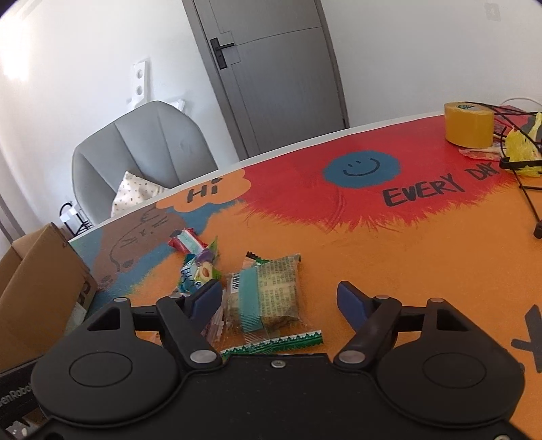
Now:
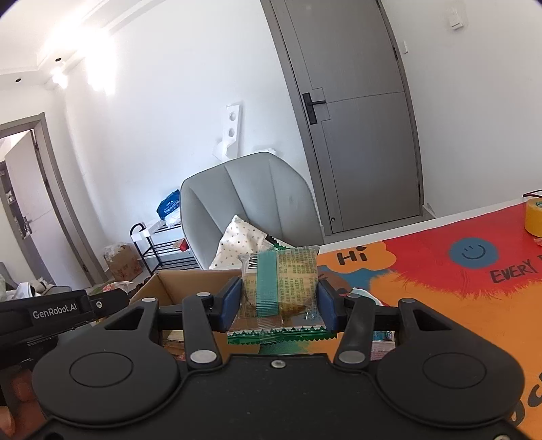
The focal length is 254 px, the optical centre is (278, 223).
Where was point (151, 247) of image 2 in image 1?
[83, 224]
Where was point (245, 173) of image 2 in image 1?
[134, 127]
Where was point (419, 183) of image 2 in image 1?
[344, 118]
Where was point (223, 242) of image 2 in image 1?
[116, 202]
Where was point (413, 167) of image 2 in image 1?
[336, 101]
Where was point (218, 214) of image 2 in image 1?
[111, 174]
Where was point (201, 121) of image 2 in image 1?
[110, 85]
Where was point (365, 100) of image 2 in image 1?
[278, 37]
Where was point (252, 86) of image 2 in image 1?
[158, 40]
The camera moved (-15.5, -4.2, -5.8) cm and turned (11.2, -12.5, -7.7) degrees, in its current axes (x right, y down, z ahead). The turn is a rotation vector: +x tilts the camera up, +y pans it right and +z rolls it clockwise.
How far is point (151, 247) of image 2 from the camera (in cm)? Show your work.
Match in image 1: (83, 224)
Lens distortion: too large to triangulate
Estimated depth ≈ 218.5 cm
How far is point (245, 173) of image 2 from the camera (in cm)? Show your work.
Match in image 1: (134, 127)
Lens distortion: too large to triangulate
Estimated depth ≈ 89.6 cm
